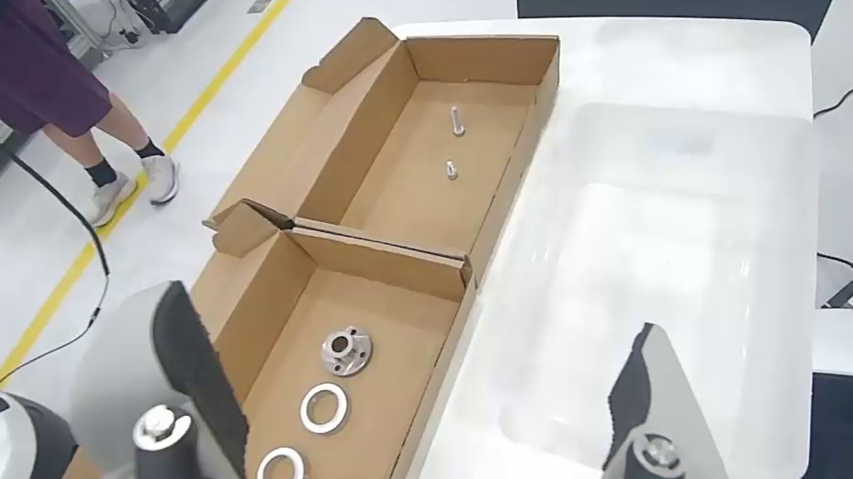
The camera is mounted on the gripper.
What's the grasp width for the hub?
Maybe 5.6 cm.

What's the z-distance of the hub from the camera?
The hub sits about 46.3 cm away.

